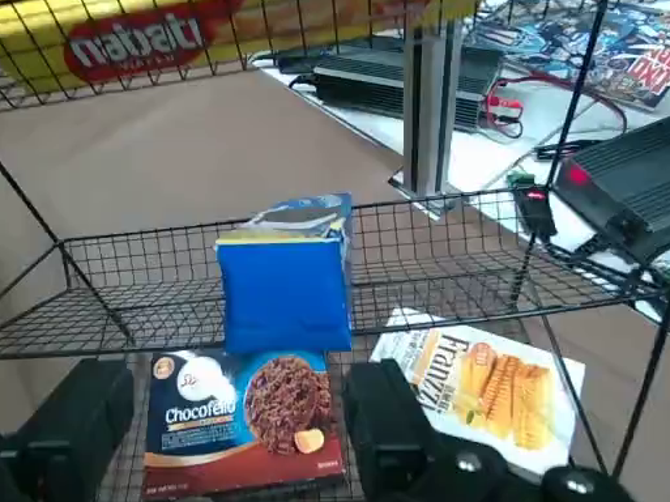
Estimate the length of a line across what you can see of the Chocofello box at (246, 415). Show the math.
Actual size ≈ 15.1 cm
Opposite edges: (148, 428), (330, 405)
Size in the image = √((330 - 148)² + (428 - 405)²) = 183 px
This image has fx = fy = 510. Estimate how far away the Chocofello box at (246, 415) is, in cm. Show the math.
Distance from the camera = focal length × actual size / size in the image = 510 × 15.1 / 183 = 42.1 cm
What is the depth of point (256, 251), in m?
0.225
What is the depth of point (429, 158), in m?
0.558
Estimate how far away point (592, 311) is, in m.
0.478
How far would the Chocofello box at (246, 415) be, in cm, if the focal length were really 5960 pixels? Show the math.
Distance from the camera = focal length × actual size / size in the image = 5960 × 15.1 / 183 = 491.8 cm
